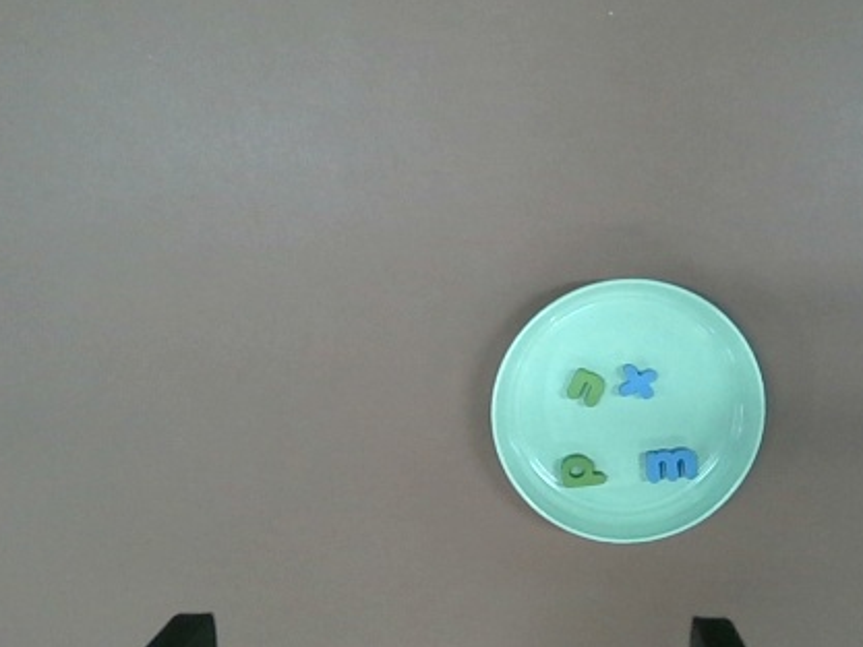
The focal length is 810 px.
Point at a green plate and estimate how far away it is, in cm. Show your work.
Location: (628, 393)
Edges: (493, 411), (764, 411)
Span in pixels = 764 - 493 = 271 px
Actual span ≈ 19.9 cm
Distance from the camera = focal length × actual span / span in pixels = 810 × 19.9 / 271 = 59.5 cm
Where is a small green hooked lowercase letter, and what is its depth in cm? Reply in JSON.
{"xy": [576, 466], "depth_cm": 61.5}
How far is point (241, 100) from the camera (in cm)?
57.5
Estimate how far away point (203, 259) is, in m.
0.597
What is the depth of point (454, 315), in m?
0.603
